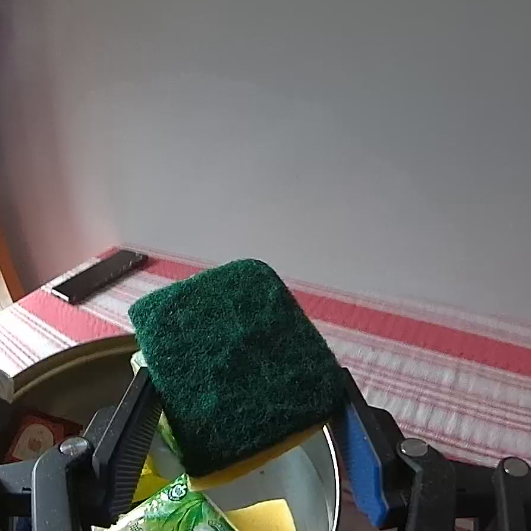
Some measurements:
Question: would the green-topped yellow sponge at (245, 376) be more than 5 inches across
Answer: no

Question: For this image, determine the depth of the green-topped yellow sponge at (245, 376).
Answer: ~11.1 centimeters

